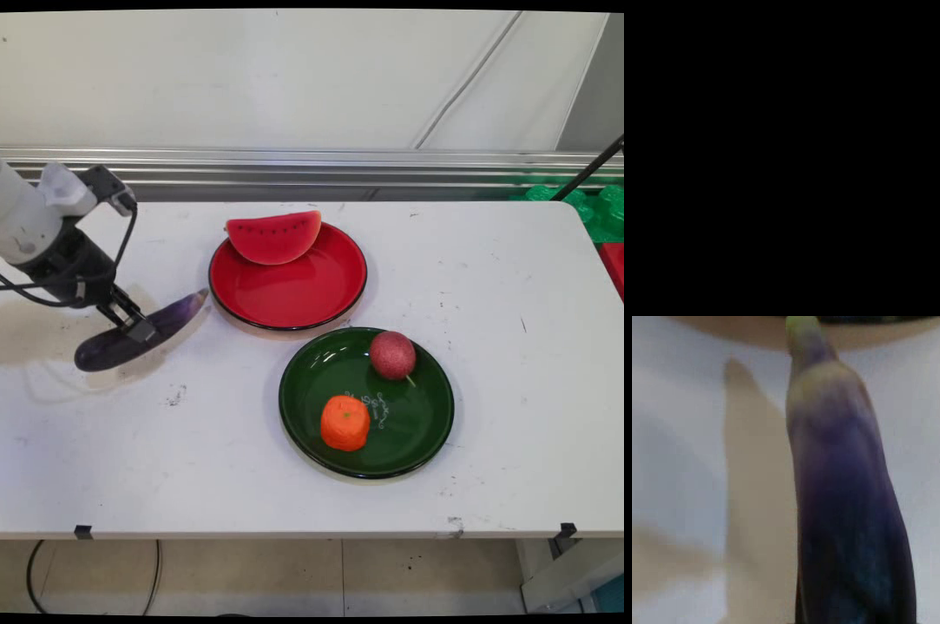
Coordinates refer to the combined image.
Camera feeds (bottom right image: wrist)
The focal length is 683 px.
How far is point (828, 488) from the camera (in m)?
0.155
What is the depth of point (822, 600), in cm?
15.3
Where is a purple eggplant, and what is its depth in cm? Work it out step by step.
Pixel: (848, 511)
Endpoints: (799, 544), (907, 537)
Size in pixels = √((907 - 799)² + (544 - 537)²) = 108 px
Real size ≈ 2.5 cm
Depth = focal length · real size / size in pixels = 683 · 2.5 / 108 = 15.8 cm
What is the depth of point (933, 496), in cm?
25.6
